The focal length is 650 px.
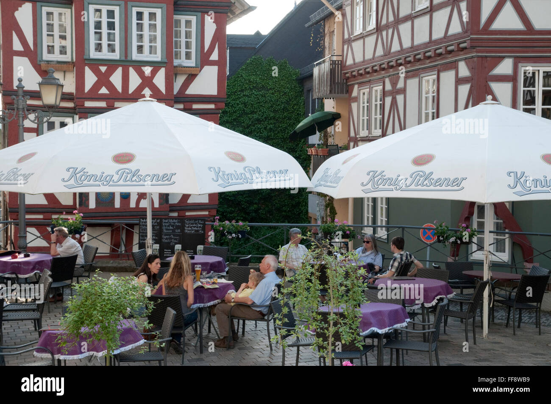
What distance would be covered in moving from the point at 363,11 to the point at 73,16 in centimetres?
933

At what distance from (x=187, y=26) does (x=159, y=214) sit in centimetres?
625

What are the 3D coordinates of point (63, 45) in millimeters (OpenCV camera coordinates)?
(-6521, -4818, 19938)

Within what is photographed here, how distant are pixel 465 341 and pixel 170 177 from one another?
15.4 ft

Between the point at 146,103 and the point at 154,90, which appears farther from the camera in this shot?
the point at 154,90

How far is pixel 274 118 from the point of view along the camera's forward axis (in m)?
30.4

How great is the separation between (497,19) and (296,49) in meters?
17.8

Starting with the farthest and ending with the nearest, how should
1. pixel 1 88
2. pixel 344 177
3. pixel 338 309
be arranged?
1. pixel 1 88
2. pixel 344 177
3. pixel 338 309

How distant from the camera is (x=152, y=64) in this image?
1986cm

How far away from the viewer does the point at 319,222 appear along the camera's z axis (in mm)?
26641

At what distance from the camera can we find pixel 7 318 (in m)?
8.34

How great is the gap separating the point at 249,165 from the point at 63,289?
22.2 feet

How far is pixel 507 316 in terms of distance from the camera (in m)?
10.3

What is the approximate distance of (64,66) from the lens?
64.6ft

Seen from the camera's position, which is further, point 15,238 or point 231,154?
point 15,238

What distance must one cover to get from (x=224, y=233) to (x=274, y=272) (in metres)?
5.02

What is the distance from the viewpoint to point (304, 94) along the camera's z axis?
3080cm

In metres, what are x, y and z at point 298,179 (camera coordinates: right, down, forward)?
(0.29, -0.28, 8.32)

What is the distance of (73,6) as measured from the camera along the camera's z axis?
1966 cm

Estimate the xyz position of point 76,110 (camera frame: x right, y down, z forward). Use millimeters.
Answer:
(-6133, -2803, 19906)

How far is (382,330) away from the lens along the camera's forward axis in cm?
732
